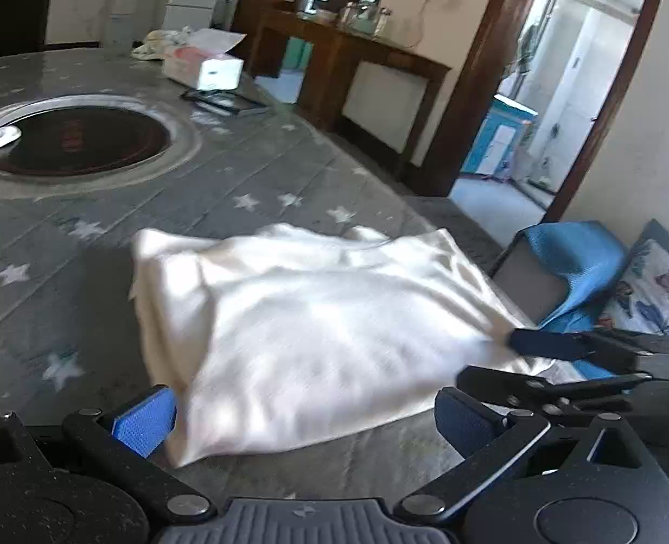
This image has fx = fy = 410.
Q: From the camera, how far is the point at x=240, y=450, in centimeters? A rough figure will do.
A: ~15 cm
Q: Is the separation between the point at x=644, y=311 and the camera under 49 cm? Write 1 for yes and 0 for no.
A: 0
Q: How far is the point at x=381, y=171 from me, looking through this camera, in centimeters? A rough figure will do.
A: ~242 cm
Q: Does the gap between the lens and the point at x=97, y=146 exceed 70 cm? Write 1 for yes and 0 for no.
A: 0
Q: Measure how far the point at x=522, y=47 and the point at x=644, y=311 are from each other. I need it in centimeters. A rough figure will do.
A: ~280 cm
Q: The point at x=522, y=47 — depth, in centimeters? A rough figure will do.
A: ~283 cm
